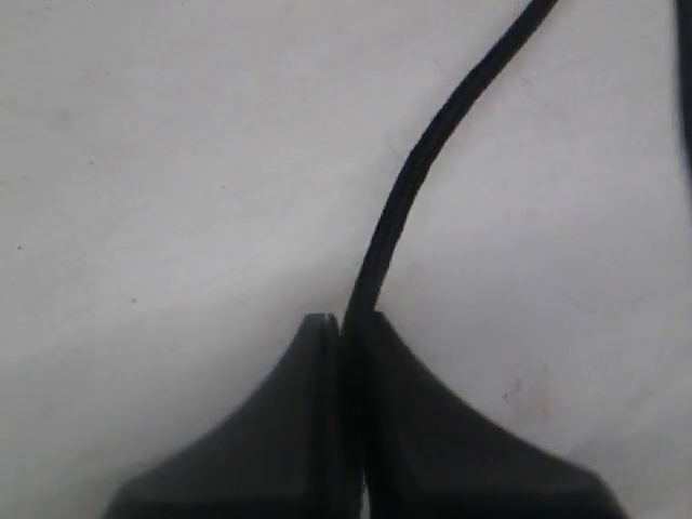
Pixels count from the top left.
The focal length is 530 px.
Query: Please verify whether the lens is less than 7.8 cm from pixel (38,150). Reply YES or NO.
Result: NO
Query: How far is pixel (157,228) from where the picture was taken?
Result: 18.2 cm
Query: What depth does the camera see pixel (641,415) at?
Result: 17.1 cm
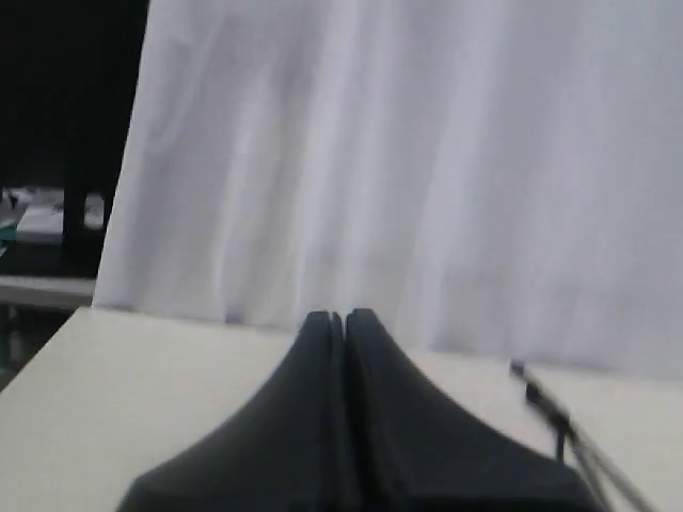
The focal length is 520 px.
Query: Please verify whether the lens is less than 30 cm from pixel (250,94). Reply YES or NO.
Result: NO
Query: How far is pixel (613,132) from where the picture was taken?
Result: 69.4 cm
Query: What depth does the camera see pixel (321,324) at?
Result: 10.7 cm
